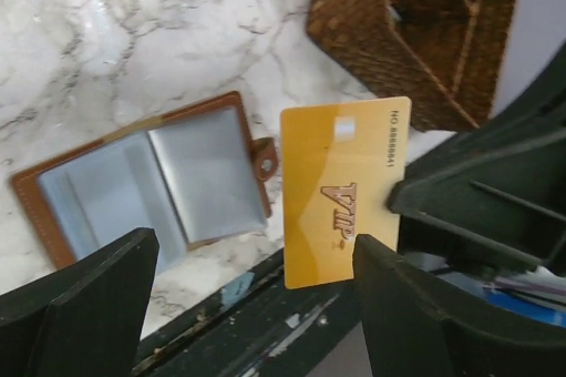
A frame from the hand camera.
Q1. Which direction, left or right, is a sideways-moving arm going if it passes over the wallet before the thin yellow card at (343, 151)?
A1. Right

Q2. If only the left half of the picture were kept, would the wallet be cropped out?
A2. No

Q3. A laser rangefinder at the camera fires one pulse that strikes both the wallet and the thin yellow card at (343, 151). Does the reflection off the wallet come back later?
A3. Yes

